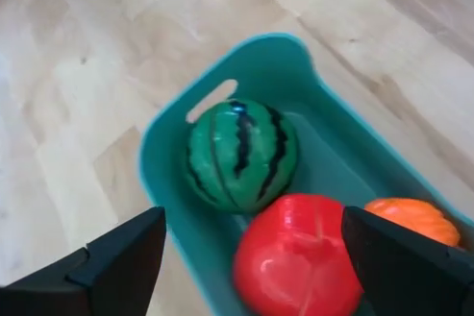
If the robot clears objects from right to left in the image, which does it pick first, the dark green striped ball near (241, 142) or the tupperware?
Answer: the tupperware
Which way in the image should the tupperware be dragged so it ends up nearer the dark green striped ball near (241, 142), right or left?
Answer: left
